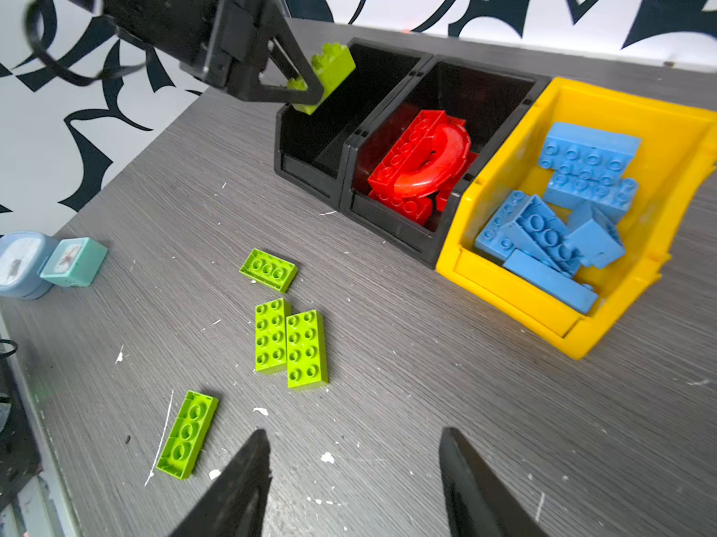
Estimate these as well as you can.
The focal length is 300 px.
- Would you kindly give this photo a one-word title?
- Sorting
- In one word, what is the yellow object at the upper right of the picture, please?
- Bin
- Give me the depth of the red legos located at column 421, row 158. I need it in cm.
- 30.8cm
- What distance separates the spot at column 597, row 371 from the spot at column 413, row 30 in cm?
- 57.1cm
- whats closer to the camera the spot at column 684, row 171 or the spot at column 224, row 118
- the spot at column 684, row 171
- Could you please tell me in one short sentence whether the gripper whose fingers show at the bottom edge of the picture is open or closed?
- The gripper is open.
